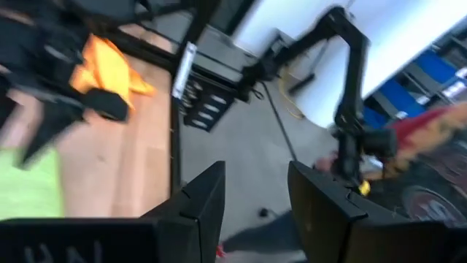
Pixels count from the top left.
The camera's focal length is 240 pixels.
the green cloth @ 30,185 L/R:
Left
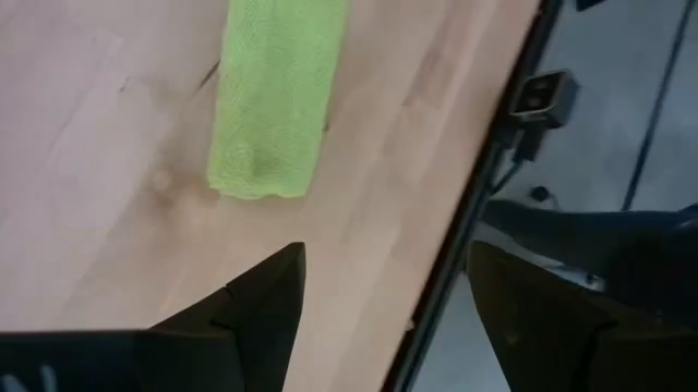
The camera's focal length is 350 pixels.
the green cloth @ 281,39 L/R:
Left
